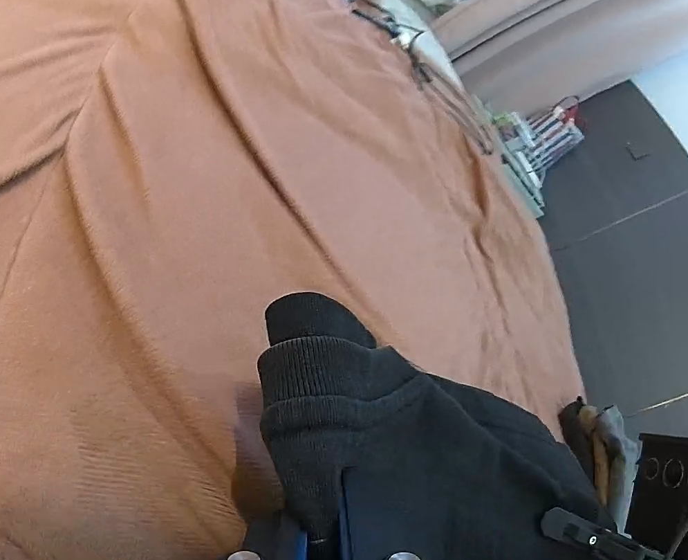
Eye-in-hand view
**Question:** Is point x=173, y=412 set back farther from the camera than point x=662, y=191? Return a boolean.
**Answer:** False

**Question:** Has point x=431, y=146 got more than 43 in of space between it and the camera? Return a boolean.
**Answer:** False

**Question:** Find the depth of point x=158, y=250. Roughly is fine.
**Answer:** Approx. 6 in.

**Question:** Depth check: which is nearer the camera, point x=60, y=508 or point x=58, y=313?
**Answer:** Point x=60, y=508.

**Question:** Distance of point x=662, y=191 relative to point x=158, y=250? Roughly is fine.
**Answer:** Approx. 67 in.

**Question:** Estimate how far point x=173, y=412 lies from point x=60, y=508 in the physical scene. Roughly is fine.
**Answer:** Approx. 2 in.

